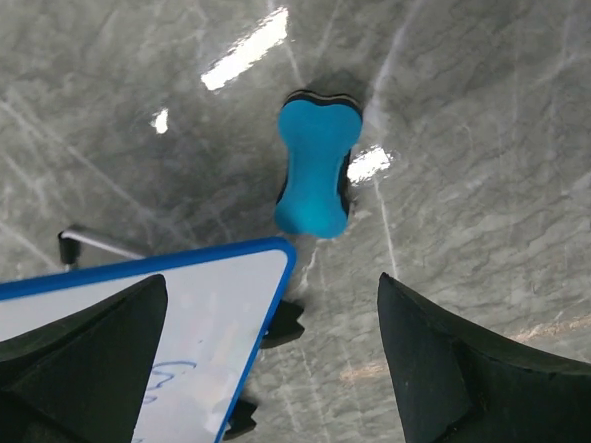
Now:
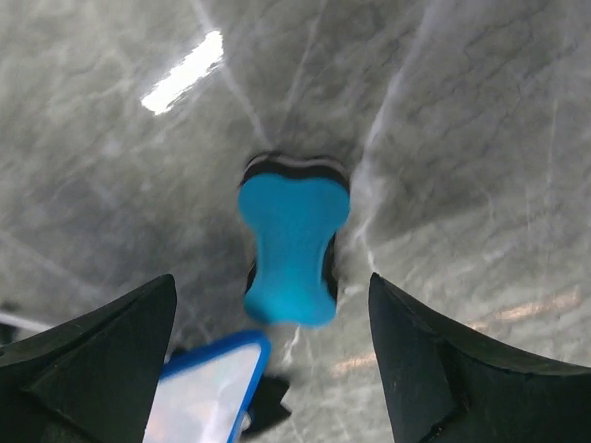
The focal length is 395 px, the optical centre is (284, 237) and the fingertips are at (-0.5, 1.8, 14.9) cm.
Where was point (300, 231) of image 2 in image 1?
[322, 147]
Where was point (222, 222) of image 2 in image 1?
[262, 149]
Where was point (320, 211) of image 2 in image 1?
[338, 131]
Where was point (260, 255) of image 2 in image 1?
[291, 170]
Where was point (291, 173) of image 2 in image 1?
[318, 102]
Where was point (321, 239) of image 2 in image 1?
[338, 156]
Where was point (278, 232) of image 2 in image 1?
[306, 147]
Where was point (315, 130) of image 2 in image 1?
[338, 72]
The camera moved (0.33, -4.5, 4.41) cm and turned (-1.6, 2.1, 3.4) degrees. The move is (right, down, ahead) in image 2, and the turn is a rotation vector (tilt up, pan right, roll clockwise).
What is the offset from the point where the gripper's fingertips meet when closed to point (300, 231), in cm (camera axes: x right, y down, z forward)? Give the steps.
In image 1: (322, 147)
Lens distortion: small
Corrected for the turn = (322, 147) rotated by (1.6, -2.1, -3.4) degrees = (302, 134)
Shift in y = 134 - 231 = -97 px
Pixels from centre = 134 - 237 = -103 px
Depth = (focal length * move down - pixels from centre * move ahead) / shift = (395 * (-4.5) - (-103) * 4.41) / (-97) = (-1777.5 - (-454.23)) / (-97) = -1323.27 / (-97) = 13.6 cm
Right of the camera = (x - centre x) * depth / focal length = (300 - 284) * 13.6 / 395 = 0.6 cm
Down from the camera = (y - centre y) * depth / focal length = (231 - 237) * 13.6 / 395 = -0.2 cm
Offset = (right, down, depth) - fingertips = (0.6, -0.2, 13.6) - (-0.5, 1.8, 14.9) = (1.1, -2.0, -1.3) cm
If I closed now, would that point be between the fingertips? no
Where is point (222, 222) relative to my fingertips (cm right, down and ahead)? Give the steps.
In image 1: (262, 149)
Lens distortion: small
Corrected for the turn = (262, 149) rotated by (1.6, -2.1, -3.4) degrees = (242, 139)
Shift in y = 139 - 222 = -83 px
Pixels from centre = 139 - 237 = -98 px
Depth = (focal length * move down - pixels from centre * move ahead) / shift = (395 * (-4.5) - (-98) * 4.41) / (-83) = (-1777.5 - (-432.18)) / (-83) = -1345.32 / (-83) = 16.2 cm
Right of the camera = (x - centre x) * depth / focal length = (222 - 284) * 16.2 / 395 = -2.5 cm
Down from the camera = (y - centre y) * depth / focal length = (222 - 237) * 16.2 / 395 = -0.6 cm
Offset = (right, down, depth) - fingertips = (-2.5, -0.6, 16.2) - (-0.5, 1.8, 14.9) = (-2.0, -2.4, 1.3) cm
If I closed now, would that point be between the fingertips? no
